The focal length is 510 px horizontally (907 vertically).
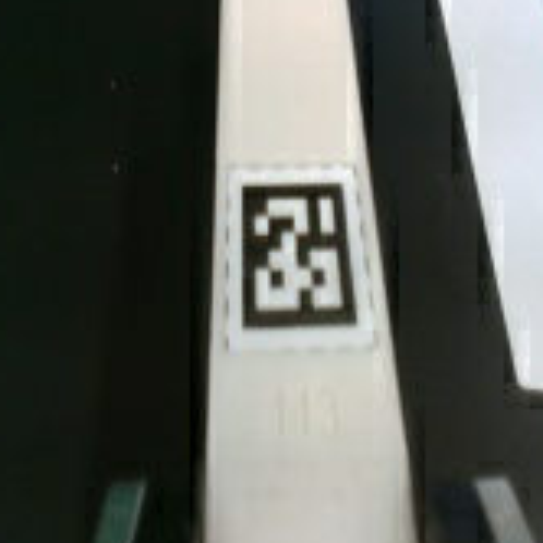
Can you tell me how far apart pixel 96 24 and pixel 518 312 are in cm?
13.1

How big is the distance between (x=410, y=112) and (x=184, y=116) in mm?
71

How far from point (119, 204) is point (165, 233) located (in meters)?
0.013

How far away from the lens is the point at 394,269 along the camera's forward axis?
137mm

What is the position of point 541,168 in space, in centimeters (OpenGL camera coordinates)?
(8.5, 1.8, -16.3)

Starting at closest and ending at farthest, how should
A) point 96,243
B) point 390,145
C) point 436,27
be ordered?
point 96,243 → point 390,145 → point 436,27

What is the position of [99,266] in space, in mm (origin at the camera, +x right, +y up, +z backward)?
(-41, 1, -124)

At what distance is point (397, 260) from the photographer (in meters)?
0.139

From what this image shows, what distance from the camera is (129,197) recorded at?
0.133 meters

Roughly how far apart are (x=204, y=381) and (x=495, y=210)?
92 millimetres

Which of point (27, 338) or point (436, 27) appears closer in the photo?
point (27, 338)

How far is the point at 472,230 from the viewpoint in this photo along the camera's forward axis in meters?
0.148

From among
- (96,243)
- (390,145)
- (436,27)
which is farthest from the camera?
(436,27)

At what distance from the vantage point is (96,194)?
0.434 feet

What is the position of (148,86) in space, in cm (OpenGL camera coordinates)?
(-3.6, 3.1, -15.1)

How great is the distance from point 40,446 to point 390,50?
0.129m

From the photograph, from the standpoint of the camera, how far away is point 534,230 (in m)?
0.151

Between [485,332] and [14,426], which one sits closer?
[14,426]

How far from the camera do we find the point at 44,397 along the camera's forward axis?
0.357ft

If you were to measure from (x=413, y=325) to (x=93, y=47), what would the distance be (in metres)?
0.103

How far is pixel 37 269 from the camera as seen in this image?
12.1cm

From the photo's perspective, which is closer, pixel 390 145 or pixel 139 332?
pixel 139 332

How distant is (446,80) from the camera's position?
0.174 m
